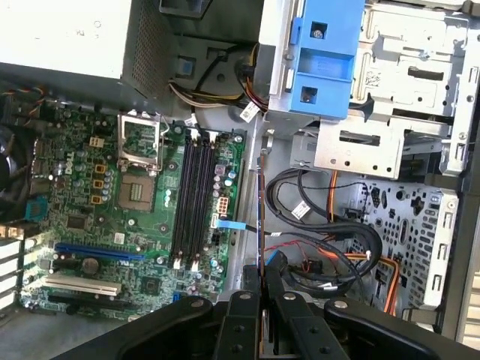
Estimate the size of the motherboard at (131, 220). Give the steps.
Actual size ~ 24.8 cm
Edges: (121, 319), (142, 114)
Apparent size = sqrt((142 - 121)**2 + (319 - 114)**2) = 206 px
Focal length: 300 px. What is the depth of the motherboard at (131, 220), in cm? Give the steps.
Depth = focal length * actual size / apparent size = 300 * 24.8 / 206 = 36.1 cm
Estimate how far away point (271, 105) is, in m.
0.21
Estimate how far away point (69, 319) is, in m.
0.35
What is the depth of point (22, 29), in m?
0.20
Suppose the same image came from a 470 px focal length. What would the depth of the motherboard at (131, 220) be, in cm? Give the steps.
Depth = focal length * actual size / apparent size = 470 * 24.8 / 206 = 56.6 cm
